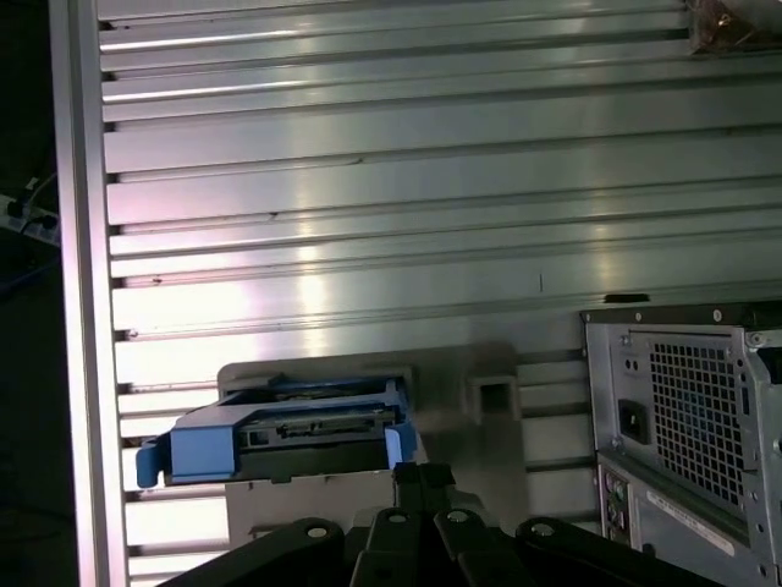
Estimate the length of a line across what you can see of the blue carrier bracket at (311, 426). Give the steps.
True size ~ 10.6 cm
Endpoints: (163, 435), (410, 421)
Size in the image = sqrt((410 - 163)**2 + (435 - 421)**2) = 247 px
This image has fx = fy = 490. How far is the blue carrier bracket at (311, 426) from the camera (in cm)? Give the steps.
Depth = focal length * true size / size in the image = 490 * 10.6 / 247 = 21.0 cm
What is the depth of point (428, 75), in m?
0.370
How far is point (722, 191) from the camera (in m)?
0.366
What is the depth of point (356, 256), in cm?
36.5
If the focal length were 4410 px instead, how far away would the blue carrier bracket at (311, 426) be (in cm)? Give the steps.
Depth = focal length * true size / size in the image = 4410 * 10.6 / 247 = 189.3 cm
